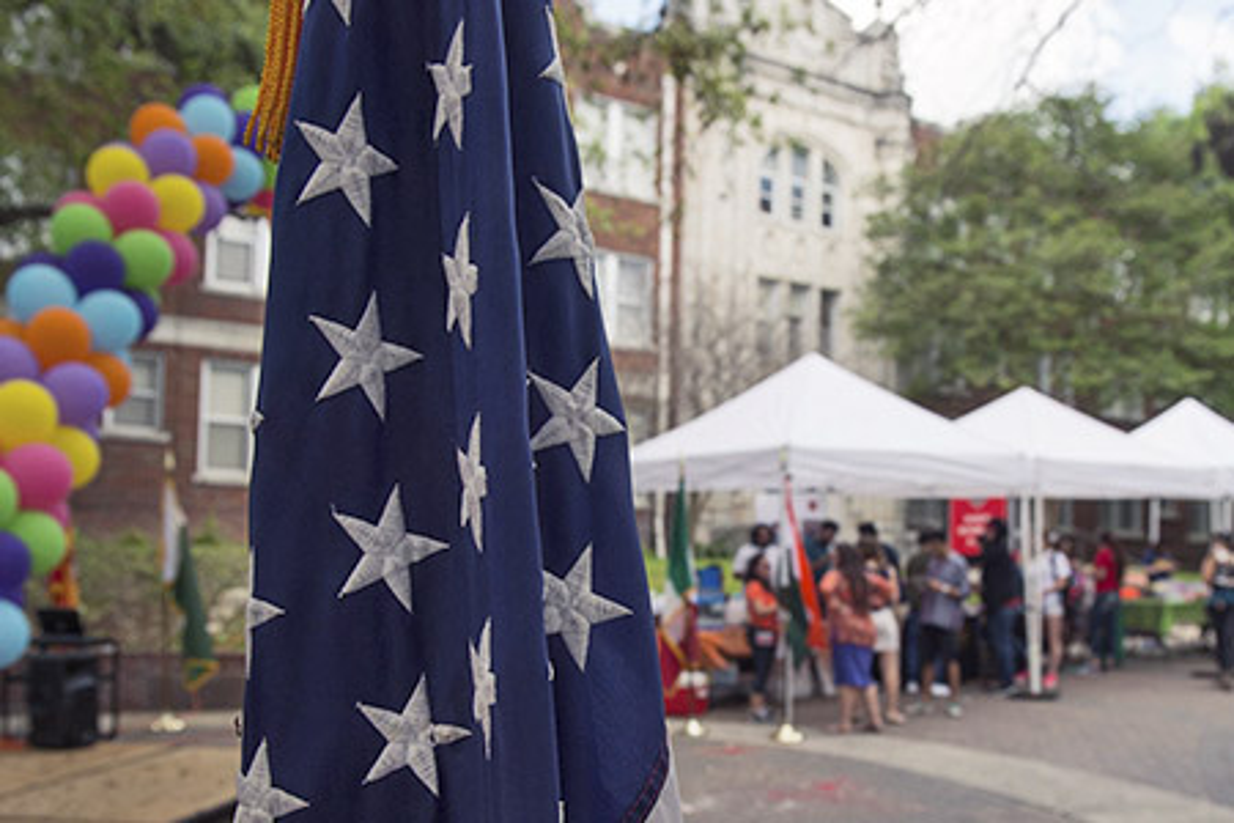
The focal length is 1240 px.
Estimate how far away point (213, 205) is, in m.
9.254
